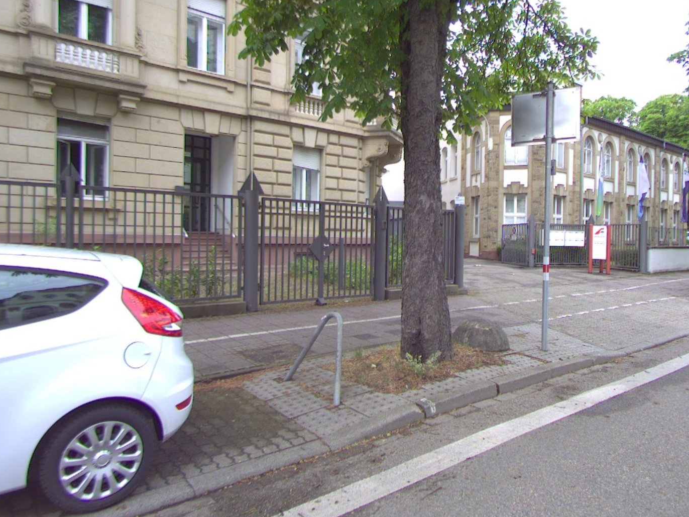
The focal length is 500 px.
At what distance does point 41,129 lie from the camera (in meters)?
12.1

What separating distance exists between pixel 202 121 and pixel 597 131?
898 inches

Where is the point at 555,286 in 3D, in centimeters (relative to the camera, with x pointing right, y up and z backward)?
(599, -76, -1374)

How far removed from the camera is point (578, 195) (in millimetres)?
26105

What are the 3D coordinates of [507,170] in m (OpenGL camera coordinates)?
(8.43, 4.35, -24.87)

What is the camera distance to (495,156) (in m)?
24.9

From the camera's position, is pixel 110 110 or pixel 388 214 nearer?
pixel 110 110

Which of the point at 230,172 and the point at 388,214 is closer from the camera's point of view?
the point at 230,172

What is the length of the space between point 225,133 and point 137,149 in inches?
96.7

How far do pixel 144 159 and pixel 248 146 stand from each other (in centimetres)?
288

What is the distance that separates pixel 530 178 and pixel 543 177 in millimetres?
639

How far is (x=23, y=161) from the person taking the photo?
11937 mm

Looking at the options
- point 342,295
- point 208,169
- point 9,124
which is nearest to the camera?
point 342,295

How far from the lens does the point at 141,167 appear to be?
13365 mm

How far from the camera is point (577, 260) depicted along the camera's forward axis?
830 inches

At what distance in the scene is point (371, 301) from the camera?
33.5 feet

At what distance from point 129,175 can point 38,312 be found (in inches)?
442

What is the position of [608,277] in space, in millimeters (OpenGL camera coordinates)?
(8935, -636, -16169)

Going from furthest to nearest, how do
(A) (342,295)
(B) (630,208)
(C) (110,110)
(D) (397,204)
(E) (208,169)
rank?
1. (D) (397,204)
2. (B) (630,208)
3. (E) (208,169)
4. (C) (110,110)
5. (A) (342,295)

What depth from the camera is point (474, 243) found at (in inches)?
1080

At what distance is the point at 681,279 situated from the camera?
52.3 ft

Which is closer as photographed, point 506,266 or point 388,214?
point 506,266

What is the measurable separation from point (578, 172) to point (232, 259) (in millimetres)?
23165
